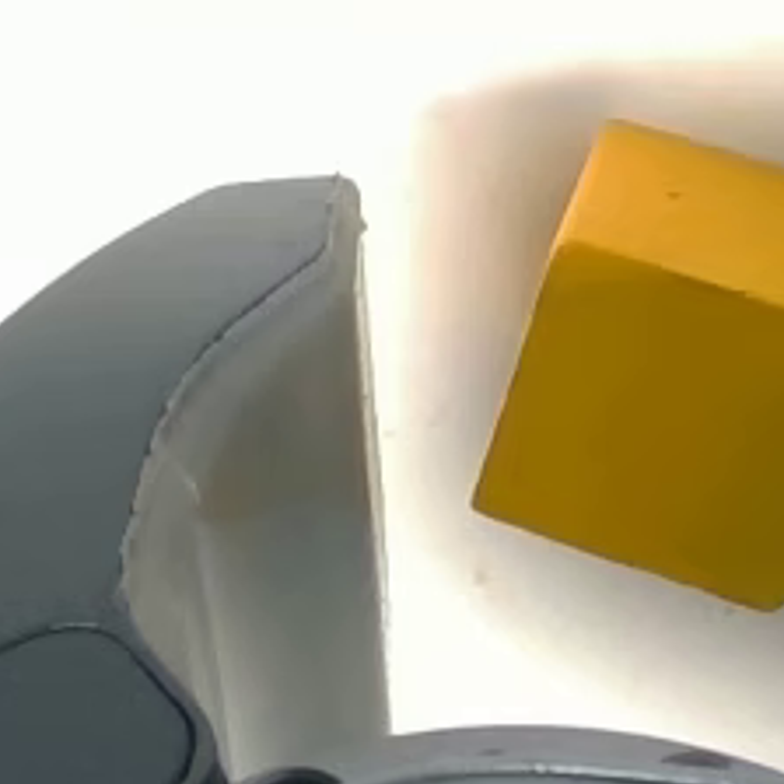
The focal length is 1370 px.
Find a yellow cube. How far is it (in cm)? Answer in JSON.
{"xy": [715, 341], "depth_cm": 15.2}
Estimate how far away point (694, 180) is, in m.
0.171
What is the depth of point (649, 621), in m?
0.220
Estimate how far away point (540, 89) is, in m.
0.185
